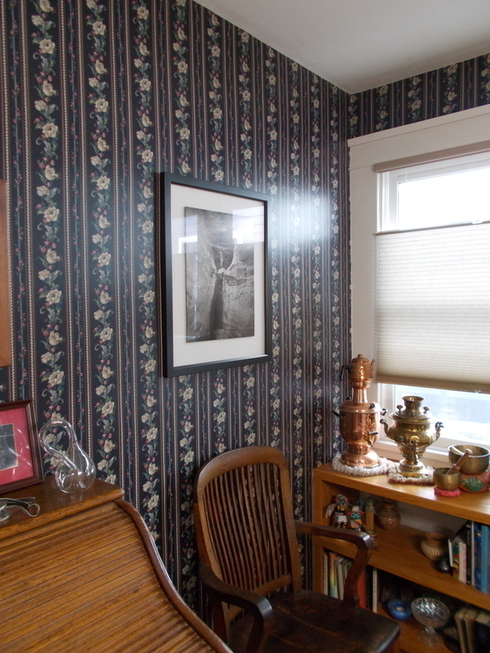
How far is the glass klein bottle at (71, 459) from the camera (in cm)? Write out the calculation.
Edges: (52, 419), (82, 490)
Actual size ≈ 18.0 cm
Apparent size = √((82 - 52)² + (490 - 419)²) = 77 px
Focal length ≈ 490 px
Depth = focal length × actual size / apparent size = 490 × 18.0 / 77 = 114.5 cm
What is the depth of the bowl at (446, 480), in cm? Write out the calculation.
Edges: (433, 479), (460, 479)
Actual size ≈ 10.1 cm
Apparent size = 460 - 433 = 27 px
Depth = focal length × actual size / apparent size = 490 × 10.1 / 27 = 183.3 cm
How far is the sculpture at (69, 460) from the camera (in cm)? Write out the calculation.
Edges: (51, 419), (81, 491)
Actual size ≈ 18.0 cm
Apparent size = √((81 - 51)² + (491 - 419)²) = 78 px
Depth = focal length × actual size / apparent size = 490 × 18.0 / 78 = 113.1 cm
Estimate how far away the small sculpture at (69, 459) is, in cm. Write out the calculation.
Edges: (52, 419), (82, 491)
Actual size ≈ 18.0 cm
Apparent size = √((82 - 52)² + (491 - 419)²) = 78 px
Depth = focal length × actual size / apparent size = 490 × 18.0 / 78 = 113.1 cm
